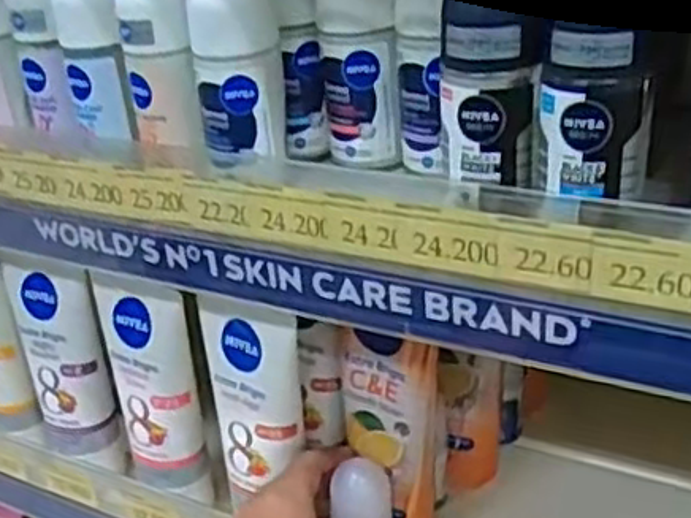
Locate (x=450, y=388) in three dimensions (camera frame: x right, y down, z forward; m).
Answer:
(0.068, 0.084, 0.614)

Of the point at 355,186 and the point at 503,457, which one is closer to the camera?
the point at 355,186

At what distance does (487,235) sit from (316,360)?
0.735ft

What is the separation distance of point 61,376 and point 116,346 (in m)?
0.071

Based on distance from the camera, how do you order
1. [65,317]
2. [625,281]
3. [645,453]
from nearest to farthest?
1. [625,281]
2. [65,317]
3. [645,453]

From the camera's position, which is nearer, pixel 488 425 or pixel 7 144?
pixel 7 144

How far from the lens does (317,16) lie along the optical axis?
0.446 metres

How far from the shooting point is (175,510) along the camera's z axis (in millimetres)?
618

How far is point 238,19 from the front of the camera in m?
0.412

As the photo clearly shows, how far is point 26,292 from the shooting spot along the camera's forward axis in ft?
2.047

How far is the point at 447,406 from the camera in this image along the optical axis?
2.020 ft

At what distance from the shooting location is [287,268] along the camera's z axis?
0.452 meters

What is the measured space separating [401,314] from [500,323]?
4.6 cm

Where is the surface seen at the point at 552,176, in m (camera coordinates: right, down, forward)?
(0.078, -0.031, 0.370)

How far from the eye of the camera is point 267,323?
525mm

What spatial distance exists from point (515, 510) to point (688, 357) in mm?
306

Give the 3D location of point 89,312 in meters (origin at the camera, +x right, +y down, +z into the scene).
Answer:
(-0.166, 0.035, 0.613)

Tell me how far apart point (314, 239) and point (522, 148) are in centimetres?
10.4

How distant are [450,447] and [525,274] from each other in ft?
0.878

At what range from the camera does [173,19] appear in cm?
43.1

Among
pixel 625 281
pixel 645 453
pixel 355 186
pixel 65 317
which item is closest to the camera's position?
pixel 625 281

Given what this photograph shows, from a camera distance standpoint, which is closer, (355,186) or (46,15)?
(355,186)

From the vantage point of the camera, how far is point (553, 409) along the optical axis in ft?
2.317
